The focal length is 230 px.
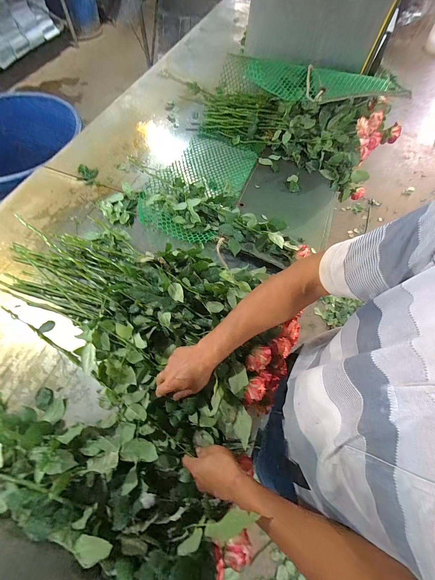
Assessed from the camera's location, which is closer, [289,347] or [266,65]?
[289,347]

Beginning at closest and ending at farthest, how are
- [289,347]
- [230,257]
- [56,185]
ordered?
[289,347] < [230,257] < [56,185]

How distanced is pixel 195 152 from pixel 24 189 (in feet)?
1.998

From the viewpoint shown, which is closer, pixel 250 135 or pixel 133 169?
pixel 133 169

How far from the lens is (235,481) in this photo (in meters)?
0.378

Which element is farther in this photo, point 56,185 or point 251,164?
point 251,164

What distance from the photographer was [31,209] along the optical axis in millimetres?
745

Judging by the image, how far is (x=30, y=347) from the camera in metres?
0.570

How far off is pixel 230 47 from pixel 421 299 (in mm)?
1737

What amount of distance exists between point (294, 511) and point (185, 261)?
1.699ft

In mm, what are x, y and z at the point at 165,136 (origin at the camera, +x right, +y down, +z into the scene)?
(-212, -621, 946)

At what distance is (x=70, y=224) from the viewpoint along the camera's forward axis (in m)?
0.727

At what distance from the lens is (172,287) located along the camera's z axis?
20.68 inches

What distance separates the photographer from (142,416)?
45.8 cm

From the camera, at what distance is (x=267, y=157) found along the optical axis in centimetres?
92.3

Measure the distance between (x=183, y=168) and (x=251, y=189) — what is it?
273 millimetres

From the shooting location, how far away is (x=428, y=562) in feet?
0.583

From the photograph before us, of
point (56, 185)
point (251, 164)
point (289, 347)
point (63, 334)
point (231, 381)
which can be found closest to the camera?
point (231, 381)

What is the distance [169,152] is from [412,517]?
106.4 cm

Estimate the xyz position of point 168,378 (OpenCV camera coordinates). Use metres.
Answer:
(-0.095, 0.169, 0.450)

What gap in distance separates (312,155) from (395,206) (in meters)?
1.242

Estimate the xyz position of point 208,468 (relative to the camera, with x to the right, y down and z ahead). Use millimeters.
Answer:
(-15, 314, 410)

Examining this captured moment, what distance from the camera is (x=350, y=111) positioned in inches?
31.51
